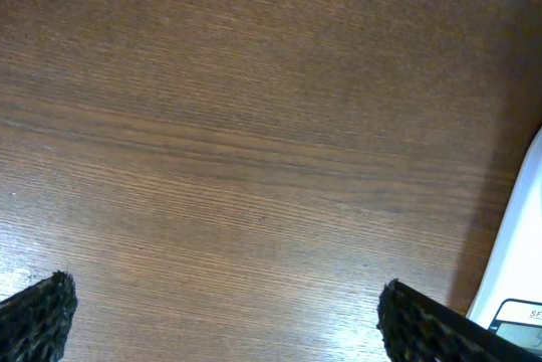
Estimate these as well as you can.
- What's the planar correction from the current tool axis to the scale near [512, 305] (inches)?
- Right 7.2 inches / down 3.7 inches.
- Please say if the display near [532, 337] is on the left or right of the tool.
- Right.
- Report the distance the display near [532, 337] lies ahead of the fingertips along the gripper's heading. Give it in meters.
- About 0.081 meters.
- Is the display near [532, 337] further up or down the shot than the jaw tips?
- Down.
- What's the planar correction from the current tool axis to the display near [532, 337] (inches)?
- Right 8.0 inches / down 4.7 inches.
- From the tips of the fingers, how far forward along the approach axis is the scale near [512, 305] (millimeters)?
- About 85 millimeters.
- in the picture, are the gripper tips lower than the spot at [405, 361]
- No.
